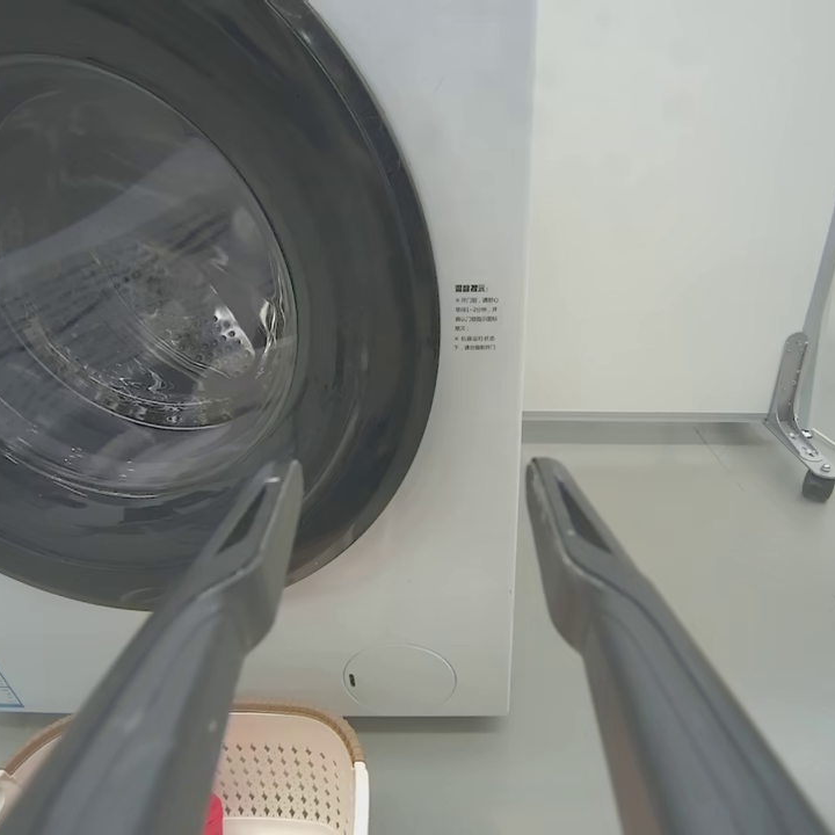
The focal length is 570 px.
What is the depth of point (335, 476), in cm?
41.6
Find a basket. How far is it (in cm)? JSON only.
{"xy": [290, 786], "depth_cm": 49.8}
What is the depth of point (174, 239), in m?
0.40
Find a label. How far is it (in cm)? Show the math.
Location: (476, 303)
Endpoints: (476, 284), (476, 350)
Size in the image = 350 - 284 = 66 px
Real size ≈ 4.3 cm
Depth = focal length × real size / size in the image = 570 × 4.3 / 66 = 37.1 cm
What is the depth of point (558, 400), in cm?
106.3
